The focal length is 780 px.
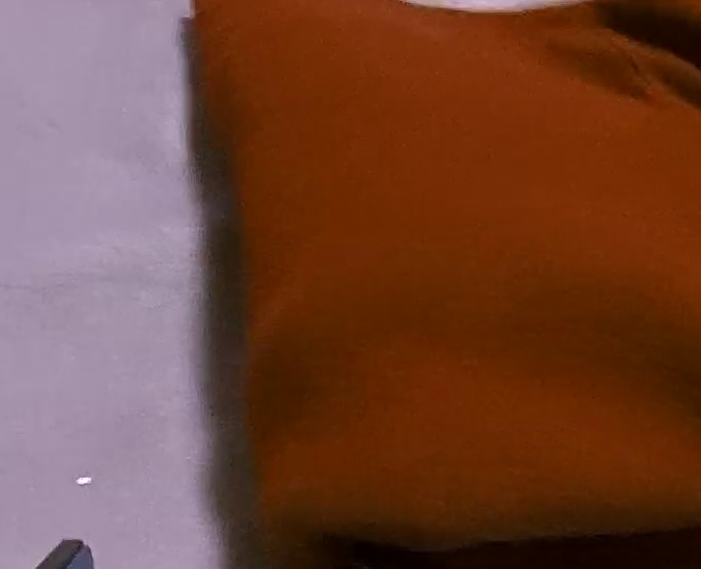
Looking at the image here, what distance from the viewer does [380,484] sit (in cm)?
12.6

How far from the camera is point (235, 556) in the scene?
17.0 centimetres

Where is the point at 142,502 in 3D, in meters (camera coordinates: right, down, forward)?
(-0.047, 0.050, 0.169)

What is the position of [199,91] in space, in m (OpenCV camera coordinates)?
(-0.054, -0.072, 0.278)

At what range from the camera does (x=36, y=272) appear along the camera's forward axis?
0.199m

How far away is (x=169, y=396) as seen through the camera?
190 mm

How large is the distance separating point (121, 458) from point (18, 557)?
0.035 meters

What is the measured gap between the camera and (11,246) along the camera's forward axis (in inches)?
7.94

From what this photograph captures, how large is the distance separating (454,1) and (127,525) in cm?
34.9

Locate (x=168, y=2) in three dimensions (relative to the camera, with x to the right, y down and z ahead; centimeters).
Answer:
(-7.4, -12.3, 31.3)

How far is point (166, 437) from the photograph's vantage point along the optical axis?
0.182m

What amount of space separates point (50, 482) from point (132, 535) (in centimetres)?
2.3

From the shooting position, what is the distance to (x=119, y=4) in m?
0.299

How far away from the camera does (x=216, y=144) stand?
0.860 feet

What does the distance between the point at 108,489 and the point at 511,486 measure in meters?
0.094

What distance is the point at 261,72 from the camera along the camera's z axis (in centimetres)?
20.9
